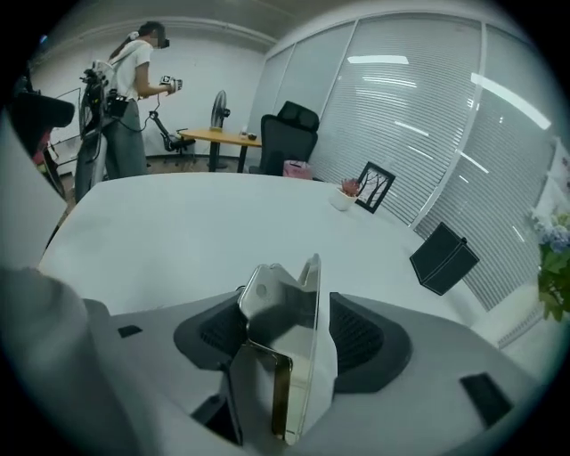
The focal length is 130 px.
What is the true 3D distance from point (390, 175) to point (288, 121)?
881 millimetres
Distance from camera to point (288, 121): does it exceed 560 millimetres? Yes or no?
Yes
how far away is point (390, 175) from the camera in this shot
374 millimetres
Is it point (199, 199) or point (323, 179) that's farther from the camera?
Point (323, 179)
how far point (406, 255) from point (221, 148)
3531 millimetres
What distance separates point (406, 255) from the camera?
267 millimetres
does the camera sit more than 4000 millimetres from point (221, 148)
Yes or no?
No
